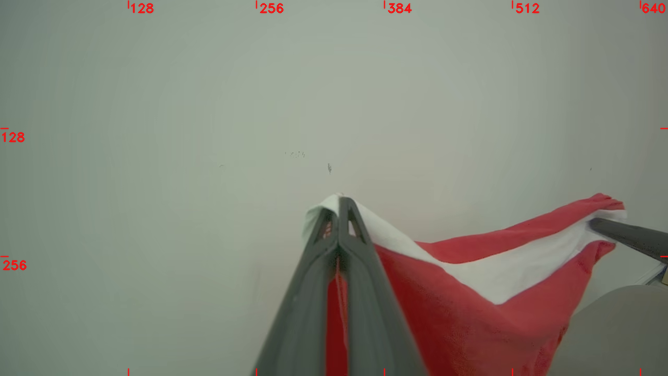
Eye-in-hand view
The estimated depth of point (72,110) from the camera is 6.8 inches.
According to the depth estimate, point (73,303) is 7.5 inches from the camera.
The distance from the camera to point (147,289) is 8.4 inches.
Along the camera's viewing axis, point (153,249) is 8.2 inches out.
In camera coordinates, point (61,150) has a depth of 6.8 inches.
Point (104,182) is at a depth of 7.4 inches.
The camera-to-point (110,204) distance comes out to 7.5 inches.
